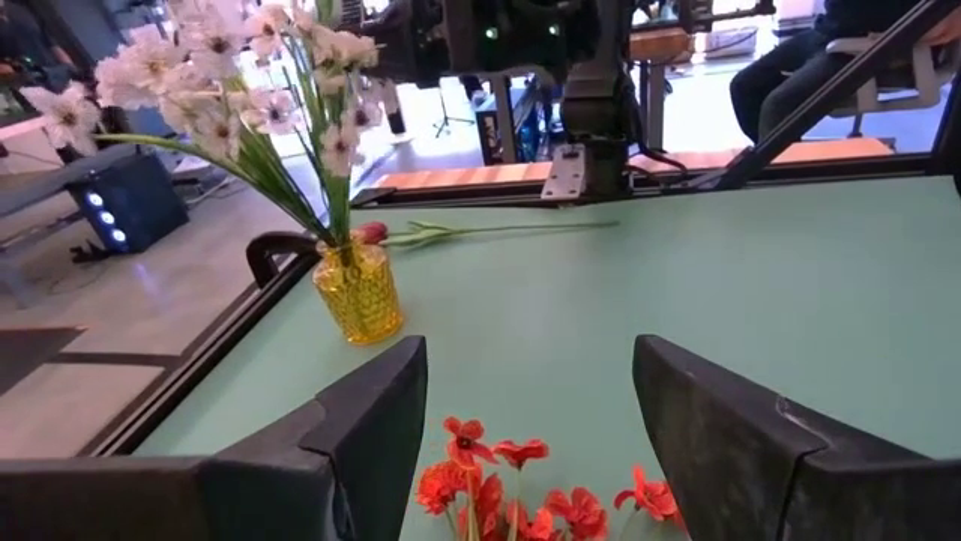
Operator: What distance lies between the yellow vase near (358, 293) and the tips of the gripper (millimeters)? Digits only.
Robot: 357
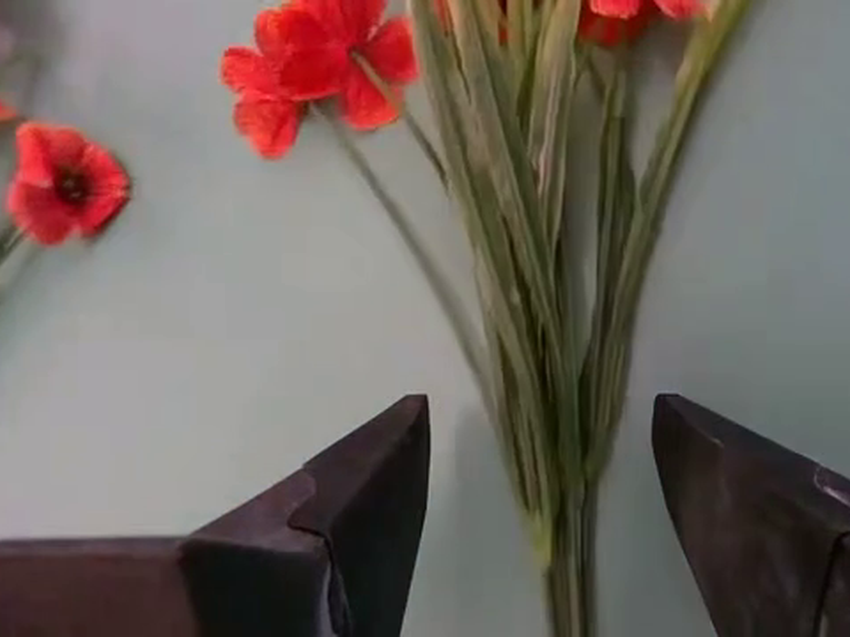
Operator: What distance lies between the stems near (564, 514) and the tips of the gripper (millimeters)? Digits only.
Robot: 27
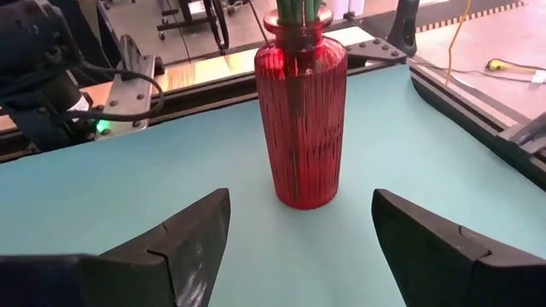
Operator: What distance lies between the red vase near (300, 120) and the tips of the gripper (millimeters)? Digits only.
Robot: 64
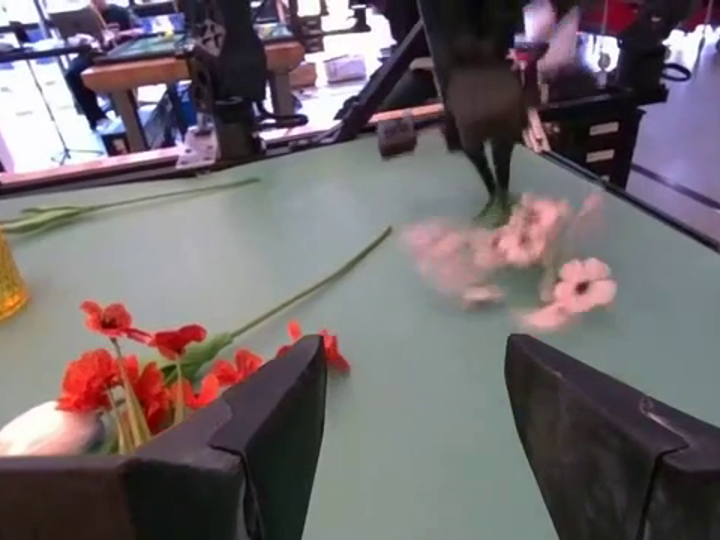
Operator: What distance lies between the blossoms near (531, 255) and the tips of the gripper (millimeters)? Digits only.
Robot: 277
